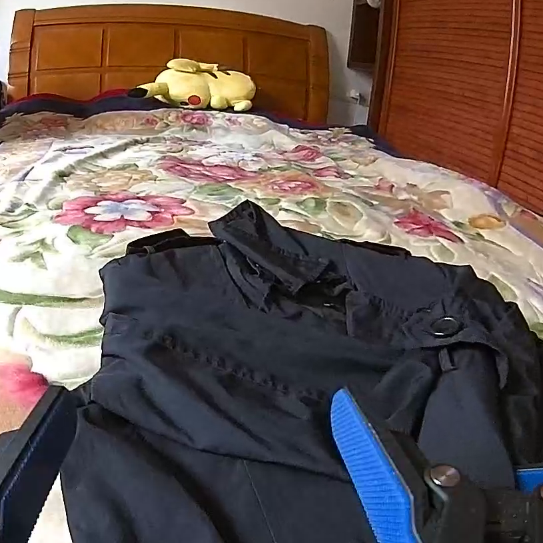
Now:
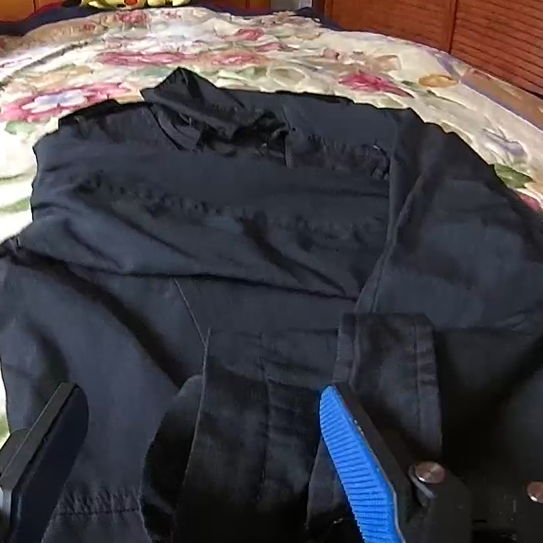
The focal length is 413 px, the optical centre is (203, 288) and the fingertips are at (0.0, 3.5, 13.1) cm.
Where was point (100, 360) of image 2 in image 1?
[173, 536]
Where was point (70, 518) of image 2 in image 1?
out of view
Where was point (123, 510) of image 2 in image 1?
out of view
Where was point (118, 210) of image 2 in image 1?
[193, 378]
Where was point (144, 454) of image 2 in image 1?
out of view
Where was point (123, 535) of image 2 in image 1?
out of view
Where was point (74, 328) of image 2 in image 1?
[146, 501]
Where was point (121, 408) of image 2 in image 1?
out of view
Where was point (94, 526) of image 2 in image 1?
out of view
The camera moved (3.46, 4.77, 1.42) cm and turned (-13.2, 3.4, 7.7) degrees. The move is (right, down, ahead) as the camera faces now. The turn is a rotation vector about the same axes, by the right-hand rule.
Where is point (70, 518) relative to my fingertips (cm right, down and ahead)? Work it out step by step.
In image 1: out of view, so can't triangulate
Estimated depth ≈ 11.9 cm
Right of the camera ≈ -4.5 cm
Down from the camera ≈ 7.8 cm
Offset = (right, down, depth) − fingertips = (-4.5, 7.8, 11.9) − (0.0, 3.5, 13.1) = (-4.5, 4.3, -1.2) cm
If I closed now, would that point be between the fingertips? no
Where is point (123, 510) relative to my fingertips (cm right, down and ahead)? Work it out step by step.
In image 1: out of view, so can't triangulate
Estimated depth ≈ 12.4 cm
Right of the camera ≈ -2.7 cm
Down from the camera ≈ 7.5 cm
Offset = (right, down, depth) − fingertips = (-2.7, 7.5, 12.4) − (0.0, 3.5, 13.1) = (-2.7, 4.0, -0.7) cm
If I closed now, would that point be between the fingertips? no
